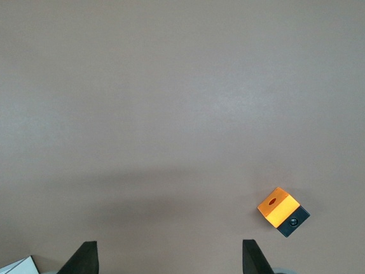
Robot, how far forward along the approach axis is the button at (292, 224) from your fingertips?
=> ~13 inches
Which direction and how far sideways to align the fingertips with the button at (292, 224)?
=> right: 9 inches
